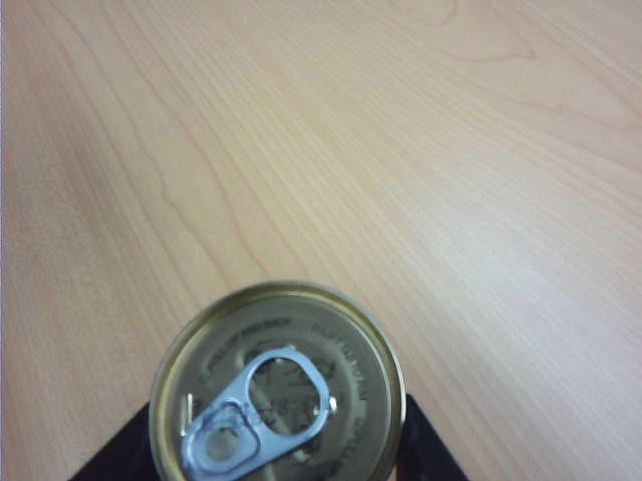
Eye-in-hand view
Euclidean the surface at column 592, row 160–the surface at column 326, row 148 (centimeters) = 12.9
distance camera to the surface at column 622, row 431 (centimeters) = 15.8
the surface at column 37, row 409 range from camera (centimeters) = 17.5
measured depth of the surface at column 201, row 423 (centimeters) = 9.4
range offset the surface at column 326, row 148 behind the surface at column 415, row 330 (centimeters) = 5.4
